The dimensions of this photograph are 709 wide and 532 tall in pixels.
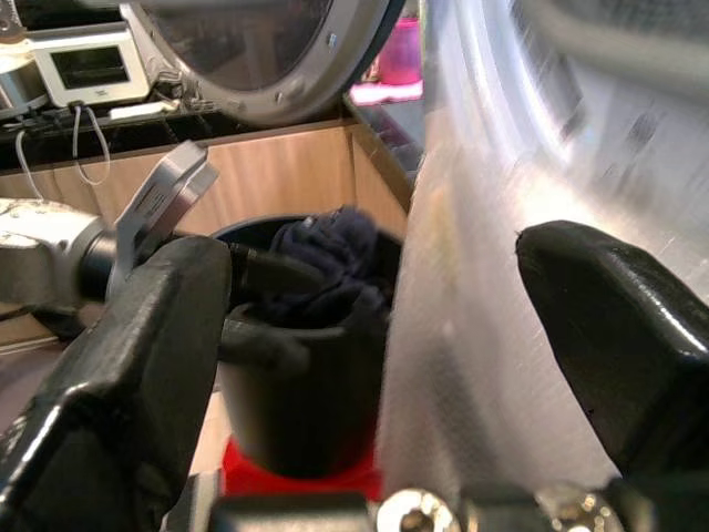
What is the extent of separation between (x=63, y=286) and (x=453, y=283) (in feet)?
0.800

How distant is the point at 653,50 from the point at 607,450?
14.1 centimetres

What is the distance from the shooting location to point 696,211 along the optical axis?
0.151 metres

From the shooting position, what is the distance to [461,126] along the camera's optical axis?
0.289 m

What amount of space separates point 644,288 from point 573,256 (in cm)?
1.6

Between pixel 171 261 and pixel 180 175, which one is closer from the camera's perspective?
pixel 171 261

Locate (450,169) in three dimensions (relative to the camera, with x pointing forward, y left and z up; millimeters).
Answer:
(301, -65, 62)

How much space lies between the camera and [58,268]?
25.0 cm

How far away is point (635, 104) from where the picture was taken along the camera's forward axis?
0.562 ft

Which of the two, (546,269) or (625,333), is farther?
(546,269)

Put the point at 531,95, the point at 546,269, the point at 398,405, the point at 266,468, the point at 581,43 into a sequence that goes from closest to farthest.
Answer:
1. the point at 546,269
2. the point at 581,43
3. the point at 531,95
4. the point at 398,405
5. the point at 266,468

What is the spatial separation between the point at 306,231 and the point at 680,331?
19.16 inches

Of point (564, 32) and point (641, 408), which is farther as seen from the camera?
point (564, 32)

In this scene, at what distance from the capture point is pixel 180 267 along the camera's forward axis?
0.244ft

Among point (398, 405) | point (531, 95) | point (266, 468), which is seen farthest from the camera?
point (266, 468)

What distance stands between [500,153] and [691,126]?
11.4cm

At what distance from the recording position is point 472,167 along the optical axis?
0.275 meters

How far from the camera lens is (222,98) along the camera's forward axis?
455 millimetres

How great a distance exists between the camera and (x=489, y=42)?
27.2cm

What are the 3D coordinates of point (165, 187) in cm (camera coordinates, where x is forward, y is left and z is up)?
(21.6, 9.1, 3.5)

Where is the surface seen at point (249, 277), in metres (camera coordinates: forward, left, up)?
(0.327, 0.076, -0.013)

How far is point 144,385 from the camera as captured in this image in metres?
0.059

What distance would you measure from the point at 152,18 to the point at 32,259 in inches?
10.86
